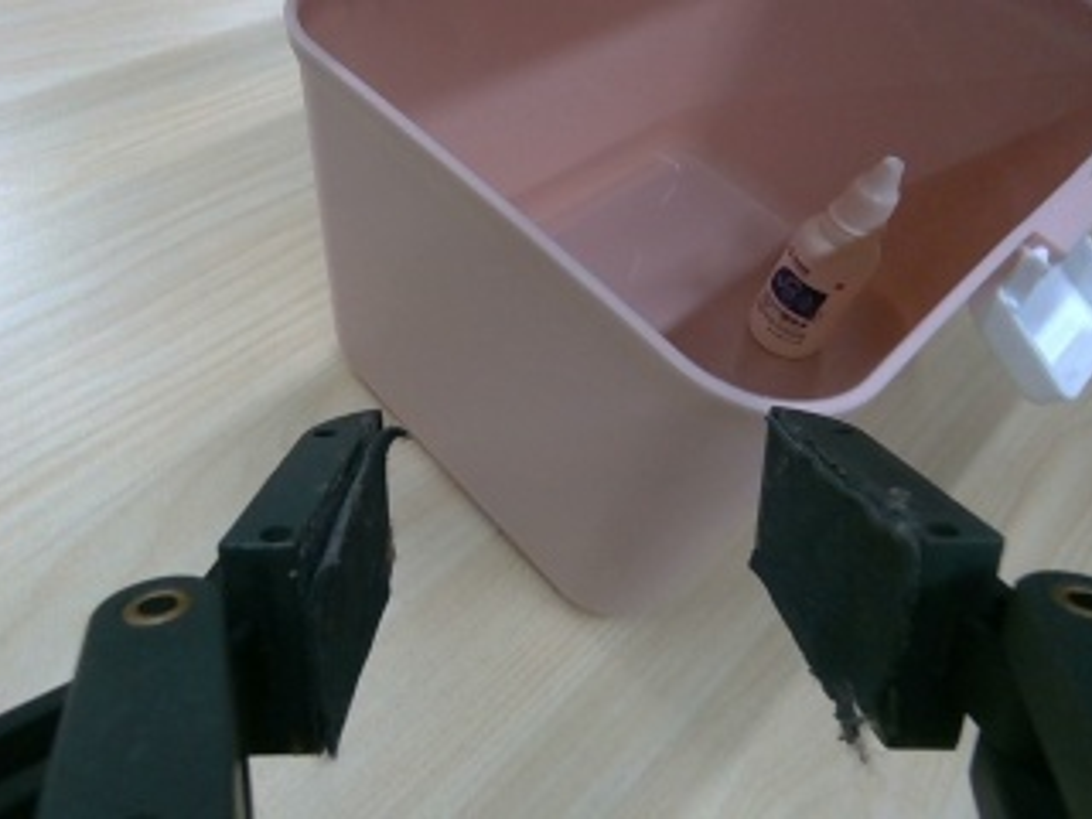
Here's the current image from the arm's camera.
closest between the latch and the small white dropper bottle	The latch.
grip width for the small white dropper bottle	2.8 centimeters.
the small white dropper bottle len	8.1 centimeters.
